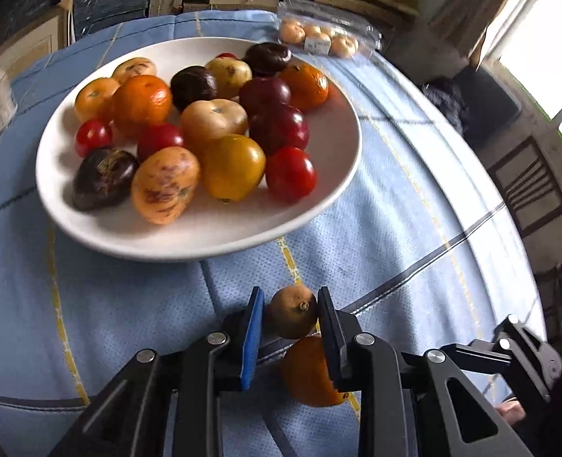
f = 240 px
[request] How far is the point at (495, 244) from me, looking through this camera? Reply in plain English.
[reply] The point at (495, 244) appears at a camera distance of 21.6 centimetres.
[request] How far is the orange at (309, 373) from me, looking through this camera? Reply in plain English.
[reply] The orange at (309, 373) appears at a camera distance of 9.0 centimetres.
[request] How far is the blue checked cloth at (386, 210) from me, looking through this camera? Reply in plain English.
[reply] The blue checked cloth at (386, 210) appears at a camera distance of 18.5 centimetres.
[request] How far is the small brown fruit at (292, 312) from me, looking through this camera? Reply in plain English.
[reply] The small brown fruit at (292, 312) appears at a camera distance of 10.9 centimetres.
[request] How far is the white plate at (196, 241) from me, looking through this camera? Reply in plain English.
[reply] The white plate at (196, 241) appears at a camera distance of 11.0 centimetres.
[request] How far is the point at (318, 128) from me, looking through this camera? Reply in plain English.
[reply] The point at (318, 128) appears at a camera distance of 18.6 centimetres.
